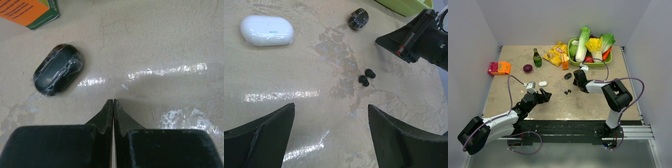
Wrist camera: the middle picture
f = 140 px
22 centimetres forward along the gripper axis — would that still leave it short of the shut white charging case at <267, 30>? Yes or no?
no

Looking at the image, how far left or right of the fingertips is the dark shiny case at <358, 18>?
5.5 centimetres right

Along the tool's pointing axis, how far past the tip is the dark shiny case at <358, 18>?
roughly 22.7 centimetres

